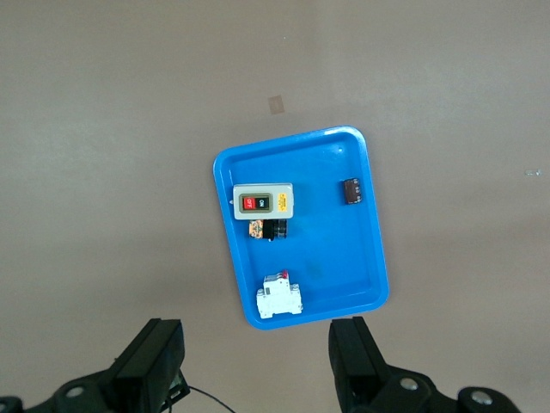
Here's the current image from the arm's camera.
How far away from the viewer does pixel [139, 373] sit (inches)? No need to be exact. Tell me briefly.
Estimated at 6 inches.
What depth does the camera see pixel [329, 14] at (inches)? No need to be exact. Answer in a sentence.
It's about 22 inches away.
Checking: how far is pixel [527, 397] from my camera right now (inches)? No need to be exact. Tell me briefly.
About 26 inches.
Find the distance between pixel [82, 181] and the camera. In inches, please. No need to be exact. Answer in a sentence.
Pixel [82, 181] sits about 24 inches away.
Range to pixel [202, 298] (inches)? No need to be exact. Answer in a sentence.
Its depth is about 25 inches.
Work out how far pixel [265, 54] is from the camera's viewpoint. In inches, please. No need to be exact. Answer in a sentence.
It's roughly 22 inches from the lens.
